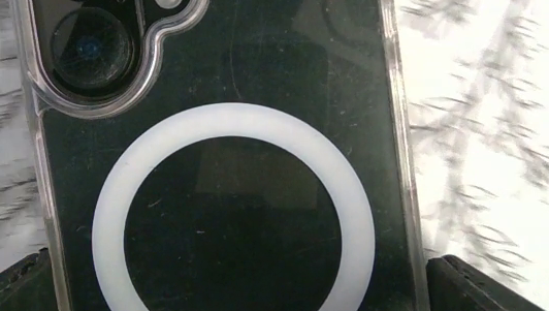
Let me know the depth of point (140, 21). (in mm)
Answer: 83
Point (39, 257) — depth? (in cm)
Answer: 8.1
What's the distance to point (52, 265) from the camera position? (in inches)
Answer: 3.4
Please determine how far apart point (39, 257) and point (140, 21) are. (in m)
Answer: 0.048
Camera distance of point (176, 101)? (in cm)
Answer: 8.4
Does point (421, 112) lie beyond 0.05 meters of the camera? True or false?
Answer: True.
